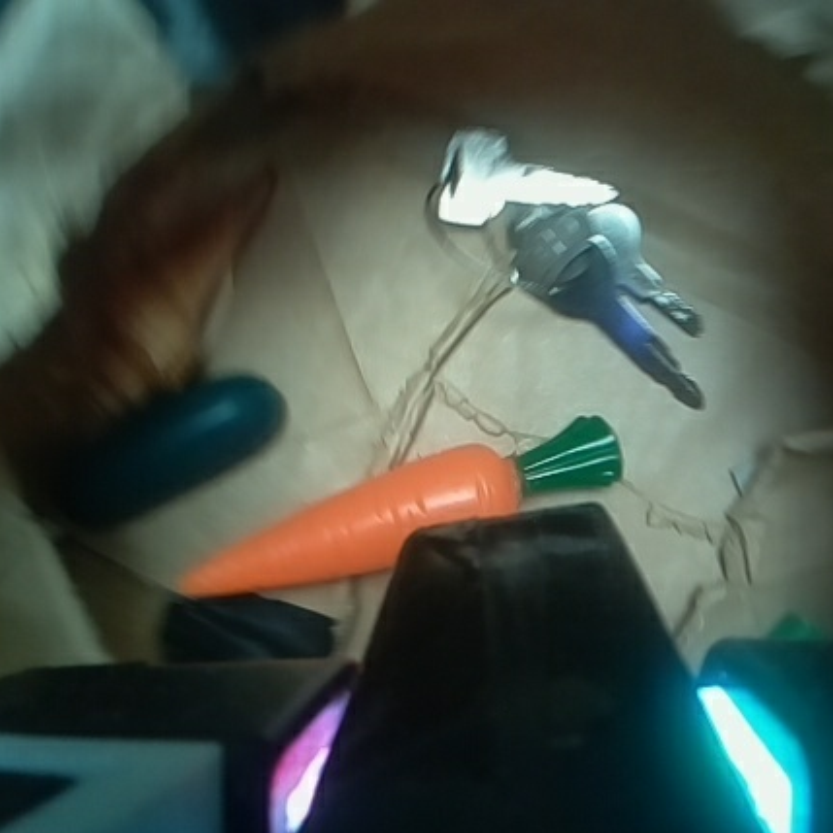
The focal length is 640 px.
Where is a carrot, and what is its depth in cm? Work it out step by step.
Position in the image: (377, 521)
Edge pixels: (191, 594), (614, 434)
Apparent size = sqrt((614 - 191)^2 + (594 - 434)^2) = 452 px
Real size ≈ 13.7 cm
Distance from the camera = focal length * real size / apparent size = 640 * 13.7 / 452 = 19.4 cm
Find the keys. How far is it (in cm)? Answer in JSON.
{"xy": [562, 243], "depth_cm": 19.5}
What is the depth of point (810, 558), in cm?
19.8
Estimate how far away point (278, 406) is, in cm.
19.1
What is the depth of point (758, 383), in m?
0.199
